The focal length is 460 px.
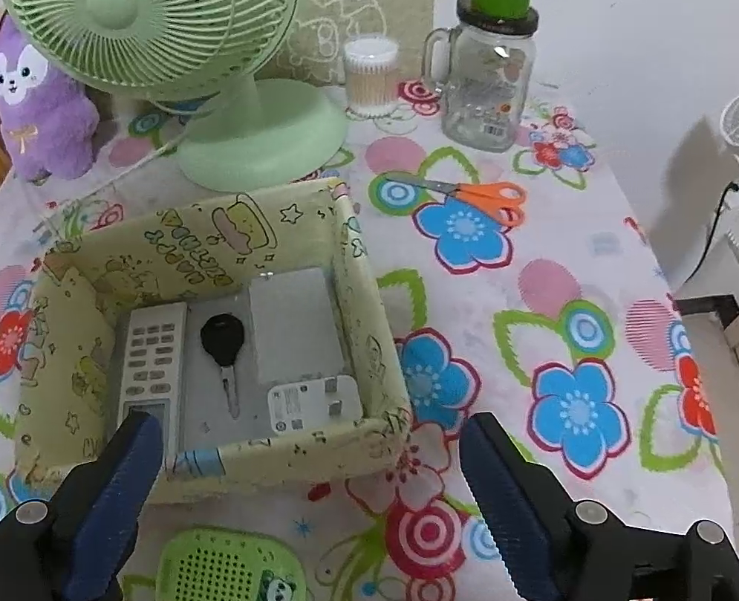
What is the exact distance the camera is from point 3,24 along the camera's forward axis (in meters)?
0.301

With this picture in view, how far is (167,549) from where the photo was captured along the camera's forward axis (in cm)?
22.9

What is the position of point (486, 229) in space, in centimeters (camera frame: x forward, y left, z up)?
(36.8, -9.8, 5.8)

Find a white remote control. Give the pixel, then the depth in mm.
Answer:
(150, 361), 274 mm

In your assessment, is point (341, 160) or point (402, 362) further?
point (341, 160)

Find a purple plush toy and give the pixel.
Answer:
[39, 108]

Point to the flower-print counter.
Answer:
(573, 264)

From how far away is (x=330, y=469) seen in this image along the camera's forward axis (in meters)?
0.221

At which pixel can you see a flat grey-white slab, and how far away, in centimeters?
(295, 321), 27.9 centimeters

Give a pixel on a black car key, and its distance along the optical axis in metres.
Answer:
(223, 343), 0.304 metres

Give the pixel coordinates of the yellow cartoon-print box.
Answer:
(357, 264)

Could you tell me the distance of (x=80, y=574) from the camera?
59 mm

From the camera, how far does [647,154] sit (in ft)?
2.024

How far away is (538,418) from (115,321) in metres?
0.308

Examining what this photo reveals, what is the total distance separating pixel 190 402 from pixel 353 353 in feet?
0.386

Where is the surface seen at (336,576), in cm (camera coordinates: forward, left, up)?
(23.2, 1.5, -16.1)

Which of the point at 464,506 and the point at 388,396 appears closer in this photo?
the point at 388,396

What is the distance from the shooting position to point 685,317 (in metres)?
1.146

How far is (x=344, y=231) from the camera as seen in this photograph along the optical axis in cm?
24.7

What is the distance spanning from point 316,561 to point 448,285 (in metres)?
0.212

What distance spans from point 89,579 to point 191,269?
0.800 ft

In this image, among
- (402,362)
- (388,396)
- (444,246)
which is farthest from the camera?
(444,246)

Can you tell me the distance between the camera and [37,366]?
202 millimetres
